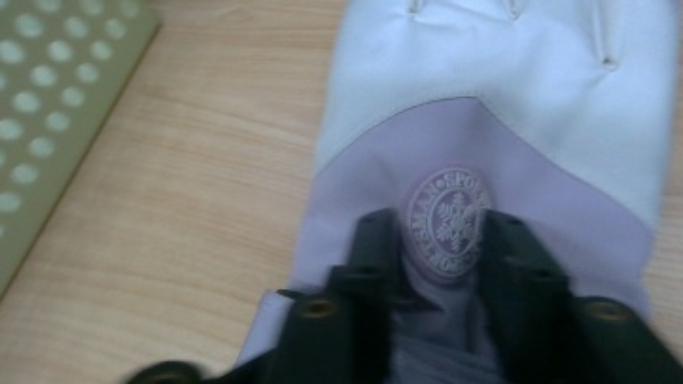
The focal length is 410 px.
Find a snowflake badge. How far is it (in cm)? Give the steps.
Pixel: (451, 201)
Edge pixels: (431, 277), (460, 167)
Size in pixels = √((460 − 431)² + (277 − 167)²) = 114 px
Real size ≈ 2.7 cm
Distance from the camera = focal length × real size ÷ size in pixels = 410 × 2.7 ÷ 114 = 9.7 cm
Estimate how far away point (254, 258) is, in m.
0.184
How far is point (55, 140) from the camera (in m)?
0.201
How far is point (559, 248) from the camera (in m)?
0.101
